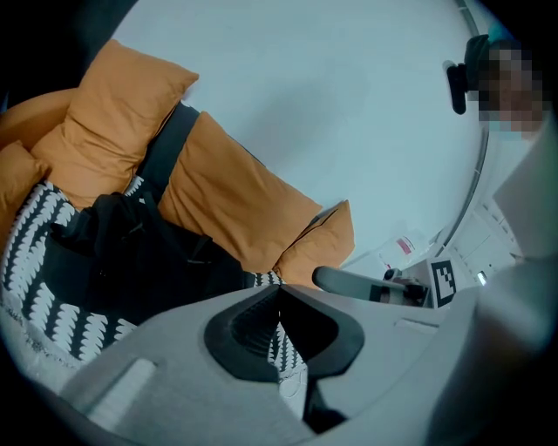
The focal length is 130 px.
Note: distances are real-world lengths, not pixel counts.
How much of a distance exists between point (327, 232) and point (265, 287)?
0.60 meters

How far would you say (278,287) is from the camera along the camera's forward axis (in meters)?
0.10

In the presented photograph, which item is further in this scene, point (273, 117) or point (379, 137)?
point (379, 137)

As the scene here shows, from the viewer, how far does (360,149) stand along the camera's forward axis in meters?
0.50

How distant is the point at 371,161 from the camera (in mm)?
543

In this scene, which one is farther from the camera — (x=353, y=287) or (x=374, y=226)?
(x=374, y=226)

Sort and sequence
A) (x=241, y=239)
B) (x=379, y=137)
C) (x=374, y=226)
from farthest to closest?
(x=374, y=226) > (x=379, y=137) > (x=241, y=239)

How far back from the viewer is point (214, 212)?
336mm

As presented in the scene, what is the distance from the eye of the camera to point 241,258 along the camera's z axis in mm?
425

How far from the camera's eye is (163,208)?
11.96 inches

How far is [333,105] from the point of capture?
1.230ft

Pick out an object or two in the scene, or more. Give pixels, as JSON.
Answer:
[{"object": "backpack", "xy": [132, 253]}]

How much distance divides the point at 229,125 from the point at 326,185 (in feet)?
1.60

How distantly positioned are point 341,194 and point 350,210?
0.15 meters

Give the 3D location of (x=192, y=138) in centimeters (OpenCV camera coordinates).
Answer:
(-21.7, -21.0, 26.1)

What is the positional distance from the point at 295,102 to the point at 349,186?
1.550 feet

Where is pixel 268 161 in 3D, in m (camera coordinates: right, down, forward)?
(-0.039, -0.240, 0.495)

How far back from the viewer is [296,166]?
52.8 cm
